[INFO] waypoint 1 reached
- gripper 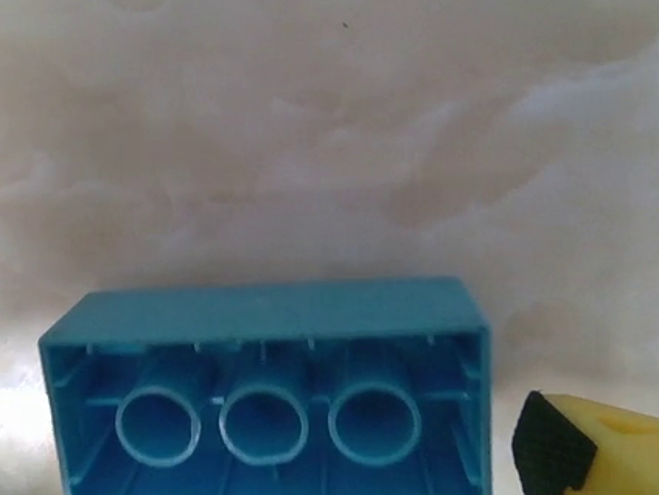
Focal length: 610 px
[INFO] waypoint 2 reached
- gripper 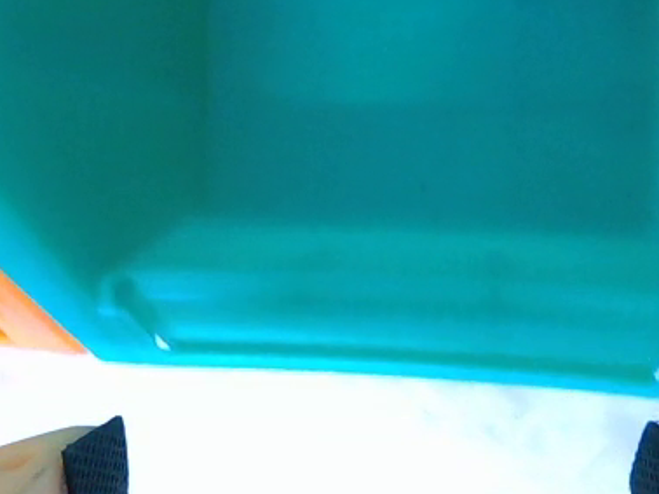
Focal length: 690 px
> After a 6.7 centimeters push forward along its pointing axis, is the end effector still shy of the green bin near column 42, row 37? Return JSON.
{"result": false}
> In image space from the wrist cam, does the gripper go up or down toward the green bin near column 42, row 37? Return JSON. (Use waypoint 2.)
{"result": "up"}
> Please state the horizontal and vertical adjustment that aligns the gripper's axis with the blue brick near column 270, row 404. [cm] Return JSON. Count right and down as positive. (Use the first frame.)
{"right_cm": 0.3, "down_cm": -0.2}
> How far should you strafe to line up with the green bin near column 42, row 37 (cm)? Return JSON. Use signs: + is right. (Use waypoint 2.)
{"right_cm": -4.8}
